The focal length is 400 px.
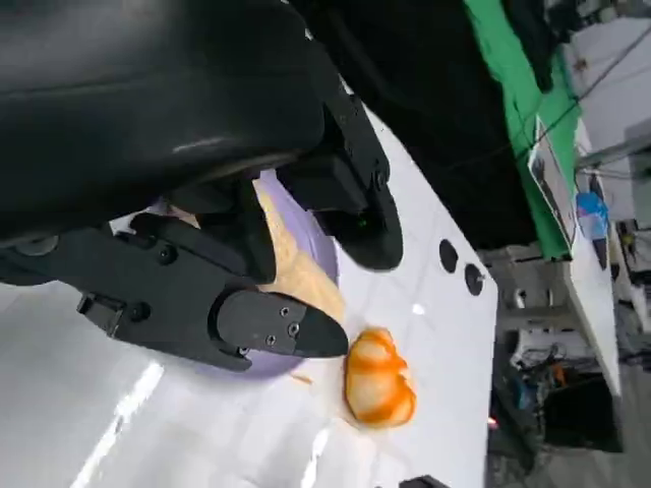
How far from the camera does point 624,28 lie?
1507mm

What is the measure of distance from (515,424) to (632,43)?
149.3 cm

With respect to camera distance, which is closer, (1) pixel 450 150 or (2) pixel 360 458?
(2) pixel 360 458

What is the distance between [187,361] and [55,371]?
0.086 m

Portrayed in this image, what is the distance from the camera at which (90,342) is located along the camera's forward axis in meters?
0.256

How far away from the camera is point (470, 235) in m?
1.040

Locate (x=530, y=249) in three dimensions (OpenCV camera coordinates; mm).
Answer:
(495, 10, 991)

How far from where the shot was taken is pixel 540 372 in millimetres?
1972

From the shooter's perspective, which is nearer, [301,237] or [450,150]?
[301,237]

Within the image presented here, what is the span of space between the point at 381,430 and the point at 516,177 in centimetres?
67.8

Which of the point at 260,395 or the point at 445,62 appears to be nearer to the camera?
the point at 260,395

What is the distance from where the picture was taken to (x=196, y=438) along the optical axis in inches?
11.50

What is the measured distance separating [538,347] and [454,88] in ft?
5.545

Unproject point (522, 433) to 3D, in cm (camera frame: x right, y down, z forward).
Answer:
(55.4, 54.7, 114.8)

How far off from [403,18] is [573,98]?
0.919 metres

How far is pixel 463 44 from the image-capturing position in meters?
0.788

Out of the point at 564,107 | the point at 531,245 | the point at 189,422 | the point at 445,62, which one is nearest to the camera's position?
the point at 189,422

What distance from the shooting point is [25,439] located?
222 millimetres

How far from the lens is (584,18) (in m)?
1.074

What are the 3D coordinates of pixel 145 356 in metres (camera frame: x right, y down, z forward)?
(-0.130, 0.078, 0.279)

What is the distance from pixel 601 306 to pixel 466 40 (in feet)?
2.979

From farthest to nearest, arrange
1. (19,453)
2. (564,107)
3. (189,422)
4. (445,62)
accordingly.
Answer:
(564,107) → (445,62) → (189,422) → (19,453)

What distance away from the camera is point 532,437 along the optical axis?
1189 mm
